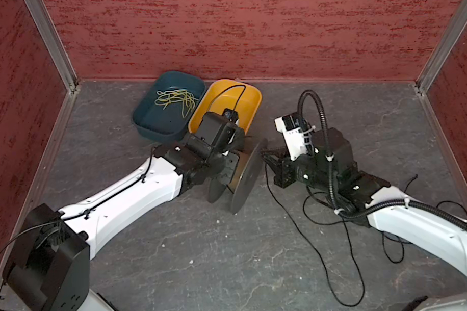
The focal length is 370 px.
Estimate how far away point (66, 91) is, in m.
1.276
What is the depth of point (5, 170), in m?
0.923
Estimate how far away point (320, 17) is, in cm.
107.0
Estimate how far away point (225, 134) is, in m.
0.667
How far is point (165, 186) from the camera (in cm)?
56.1
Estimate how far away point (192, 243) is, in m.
0.897
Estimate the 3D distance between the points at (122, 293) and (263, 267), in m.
0.326
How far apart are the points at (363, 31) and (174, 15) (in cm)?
56.8
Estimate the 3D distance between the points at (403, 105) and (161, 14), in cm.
80.8
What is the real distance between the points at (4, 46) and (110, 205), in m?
0.654
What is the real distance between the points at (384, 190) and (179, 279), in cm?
50.7
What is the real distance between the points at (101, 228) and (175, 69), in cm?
82.5
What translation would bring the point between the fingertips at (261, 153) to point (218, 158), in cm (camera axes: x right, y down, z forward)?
-9.6, 0.3, -6.6
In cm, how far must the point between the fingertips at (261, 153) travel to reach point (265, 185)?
19.1
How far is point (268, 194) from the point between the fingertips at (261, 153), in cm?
19.3
